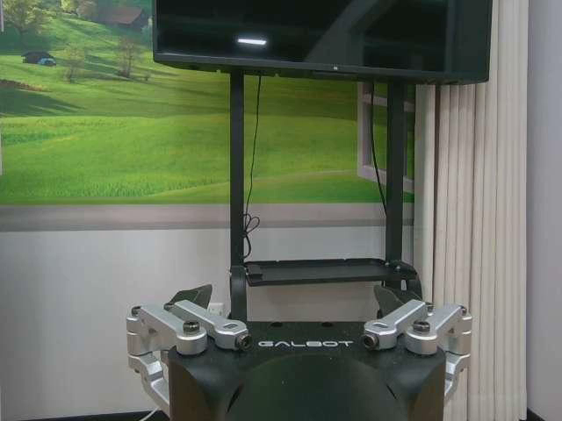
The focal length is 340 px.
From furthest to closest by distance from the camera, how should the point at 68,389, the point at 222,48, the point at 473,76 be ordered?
the point at 68,389
the point at 473,76
the point at 222,48

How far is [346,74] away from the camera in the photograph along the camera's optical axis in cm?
95.6

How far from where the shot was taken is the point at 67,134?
3.540 ft

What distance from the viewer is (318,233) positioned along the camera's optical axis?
1197mm

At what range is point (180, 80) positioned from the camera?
1110mm

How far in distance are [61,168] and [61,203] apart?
112mm

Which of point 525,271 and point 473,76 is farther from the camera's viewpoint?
point 525,271

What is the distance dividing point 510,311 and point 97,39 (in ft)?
5.293

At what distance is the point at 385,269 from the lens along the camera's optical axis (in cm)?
100.9

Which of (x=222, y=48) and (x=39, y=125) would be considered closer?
(x=222, y=48)

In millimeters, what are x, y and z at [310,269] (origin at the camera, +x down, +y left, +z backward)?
(166, -102, -1011)

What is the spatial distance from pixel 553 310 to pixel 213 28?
1.320 metres

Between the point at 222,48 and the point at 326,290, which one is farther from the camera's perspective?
the point at 326,290

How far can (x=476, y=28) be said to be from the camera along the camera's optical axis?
97.8 centimetres

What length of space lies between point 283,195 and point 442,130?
550mm

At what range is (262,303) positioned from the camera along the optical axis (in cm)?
119.1

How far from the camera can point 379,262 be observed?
1113mm

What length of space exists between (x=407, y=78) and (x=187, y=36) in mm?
615

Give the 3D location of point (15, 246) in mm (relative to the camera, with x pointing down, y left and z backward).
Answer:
(103, 824, -1079)

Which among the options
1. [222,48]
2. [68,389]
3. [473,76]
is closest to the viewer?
[222,48]

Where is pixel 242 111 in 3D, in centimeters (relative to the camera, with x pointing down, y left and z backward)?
(-29.9, 9.7, -101.0)

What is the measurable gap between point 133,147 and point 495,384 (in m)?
1.442

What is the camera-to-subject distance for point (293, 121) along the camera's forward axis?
1.161 m
